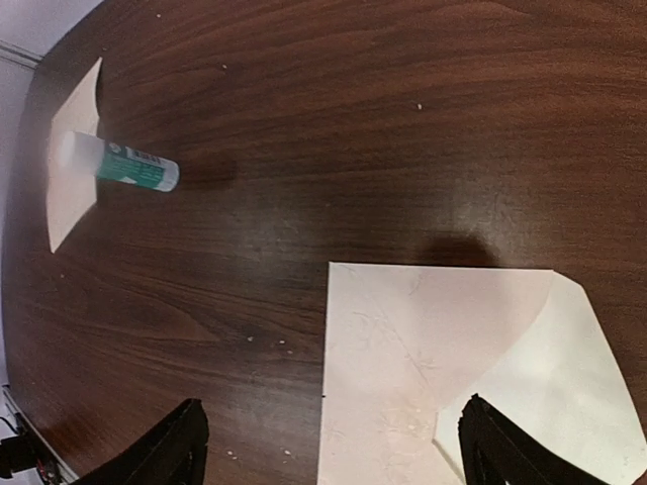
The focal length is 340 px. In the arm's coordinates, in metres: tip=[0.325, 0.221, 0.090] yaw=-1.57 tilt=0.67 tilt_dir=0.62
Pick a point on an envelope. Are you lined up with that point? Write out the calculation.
Envelope: pixel (421, 338)
Going straight down, the gripper lands at: (401, 363)
Offset right in the picture ≈ 0.010 m
Offset up in the picture ≈ 0.012 m
Picture right, in the arm's axes = (cos(yaw), sin(yaw)) = (cos(-1.57), sin(-1.57)) = (0.001, -1.000)
Picture up, in the arm's axes = (-sin(yaw), cos(yaw)) = (1.000, 0.001)
Move = offset right * picture right + offset up * picture up = 0.010 * (0.001, -1.000) + 0.012 * (1.000, 0.001) = (0.012, -0.010) m
Target = tip + move = (0.325, 0.221) + (0.012, -0.010) = (0.337, 0.211) m
Distance to move = sqrt(0.012^2 + (-0.010)^2) = 0.016 m
Lined up (within 0.02 m)? 0.016 < 0.02, so yes
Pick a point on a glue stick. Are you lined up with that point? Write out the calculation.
Glue stick: pixel (84, 154)
Going straight down, the gripper lands at: (401, 363)
Offset right in the picture ≈ -0.149 m
Offset up in the picture ≈ 0.114 m
Picture right, in the arm's axes = (cos(yaw), sin(yaw)) = (cos(-1.57), sin(-1.57)) = (0.001, -1.000)
Picture up, in the arm's axes = (-sin(yaw), cos(yaw)) = (1.000, 0.001)
Move = offset right * picture right + offset up * picture up = -0.149 * (0.001, -1.000) + 0.114 * (1.000, 0.001) = (0.114, 0.149) m
Target = tip + move = (0.325, 0.221) + (0.114, 0.149) = (0.439, 0.370) m
Distance to move = sqrt(0.114^2 + 0.149^2) = 0.188 m
Lined up (within 0.02 m)? 0.188 >= 0.02, so no
